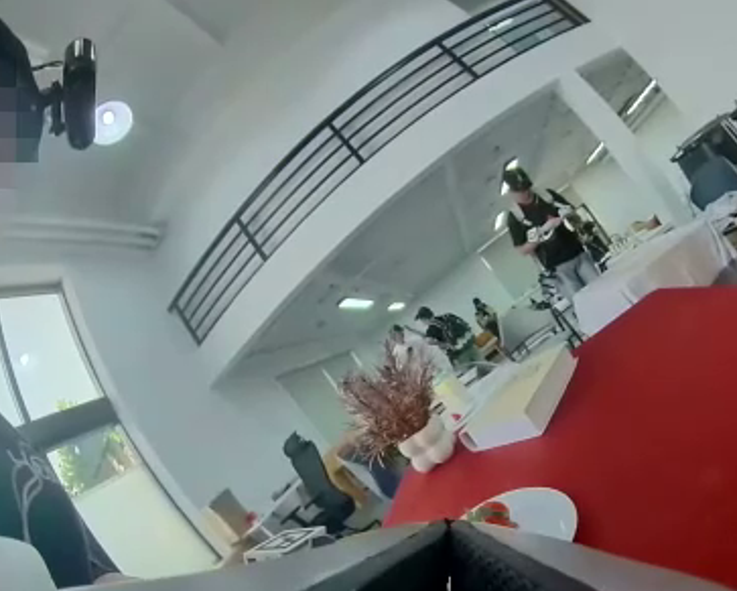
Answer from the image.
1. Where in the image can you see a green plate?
Not in this picture.
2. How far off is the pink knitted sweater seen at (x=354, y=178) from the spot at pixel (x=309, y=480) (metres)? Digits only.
Can't see any pink knitted sweater.
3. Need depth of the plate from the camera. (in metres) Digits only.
0.20
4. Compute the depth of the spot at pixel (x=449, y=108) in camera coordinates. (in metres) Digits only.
2.96
